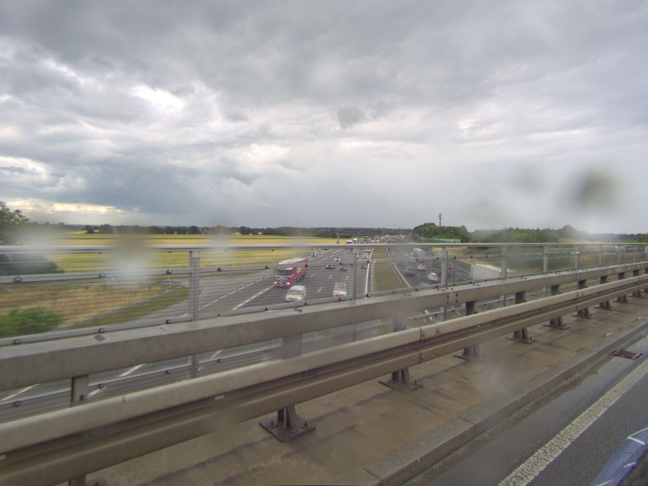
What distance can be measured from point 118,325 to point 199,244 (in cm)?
3844

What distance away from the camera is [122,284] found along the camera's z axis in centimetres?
6258

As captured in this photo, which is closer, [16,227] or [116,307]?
[116,307]

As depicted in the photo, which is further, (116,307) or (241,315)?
(116,307)

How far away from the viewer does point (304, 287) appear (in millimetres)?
51564

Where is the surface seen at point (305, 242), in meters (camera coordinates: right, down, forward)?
(-0.20, 0.00, 4.24)

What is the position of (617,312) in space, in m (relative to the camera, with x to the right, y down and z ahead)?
(5.41, 1.24, 7.53)

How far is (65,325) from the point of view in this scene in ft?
122

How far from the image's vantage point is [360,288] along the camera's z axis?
4.81 m

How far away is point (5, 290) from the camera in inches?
2167

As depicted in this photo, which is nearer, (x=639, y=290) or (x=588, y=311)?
(x=588, y=311)

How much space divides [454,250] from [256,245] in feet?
11.5

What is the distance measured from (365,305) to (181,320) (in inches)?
892

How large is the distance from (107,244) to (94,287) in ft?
216

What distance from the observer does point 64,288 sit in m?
59.6

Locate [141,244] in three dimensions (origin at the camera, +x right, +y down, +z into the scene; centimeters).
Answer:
(-145, 1, 316)

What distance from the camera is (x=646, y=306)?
8.35 metres

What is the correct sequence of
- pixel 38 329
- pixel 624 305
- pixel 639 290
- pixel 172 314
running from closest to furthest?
pixel 624 305
pixel 639 290
pixel 38 329
pixel 172 314

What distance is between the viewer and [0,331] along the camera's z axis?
29.9 metres

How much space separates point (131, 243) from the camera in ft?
10.1

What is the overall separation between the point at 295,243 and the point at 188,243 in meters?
1.12

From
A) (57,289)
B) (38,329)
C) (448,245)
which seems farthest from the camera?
(57,289)

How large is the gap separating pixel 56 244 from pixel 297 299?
1819 inches
